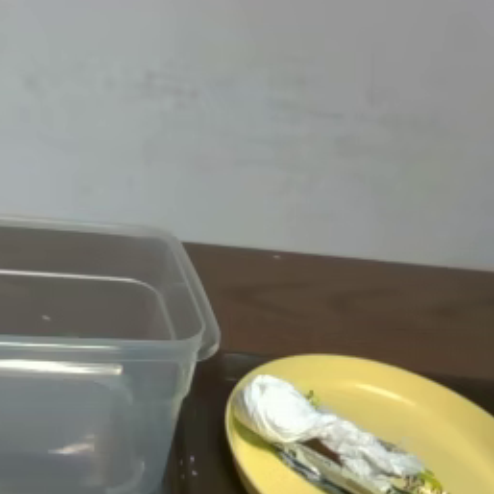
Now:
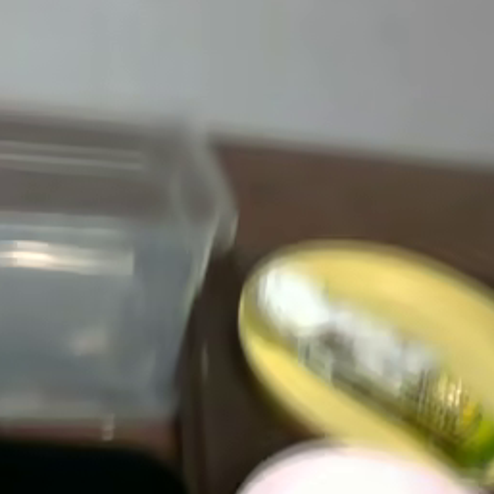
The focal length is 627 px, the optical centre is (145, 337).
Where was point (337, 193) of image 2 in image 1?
[318, 298]
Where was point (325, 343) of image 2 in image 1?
[312, 447]
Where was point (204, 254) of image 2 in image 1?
[190, 367]
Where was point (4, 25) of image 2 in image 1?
[1, 151]
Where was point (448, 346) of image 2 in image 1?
[433, 448]
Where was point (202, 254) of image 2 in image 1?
[189, 367]
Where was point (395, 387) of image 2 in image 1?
[382, 490]
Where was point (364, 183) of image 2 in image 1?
[343, 289]
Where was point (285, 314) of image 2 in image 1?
[270, 419]
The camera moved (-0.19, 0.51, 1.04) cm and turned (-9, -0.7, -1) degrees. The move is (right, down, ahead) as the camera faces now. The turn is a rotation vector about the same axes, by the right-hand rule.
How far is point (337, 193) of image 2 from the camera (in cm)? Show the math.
Match in image 1: (318, 298)
Lens distortion: small
With the camera's turn undone = (318, 298) rotated by (9, 0.7, 1) degrees = (332, 200)
Shift in y = 200 - 193 = 7 px, too small to triangulate
Estimated depth ≈ 53.2 cm
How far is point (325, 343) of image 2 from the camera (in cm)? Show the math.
Match in image 1: (312, 447)
Lens distortion: small
With the camera's turn undone = (312, 447) rotated by (9, 0.7, 1) degrees = (317, 351)
Shift in x = 317 - 325 = -8 px, too small to triangulate
Estimated depth ≈ 33.7 cm
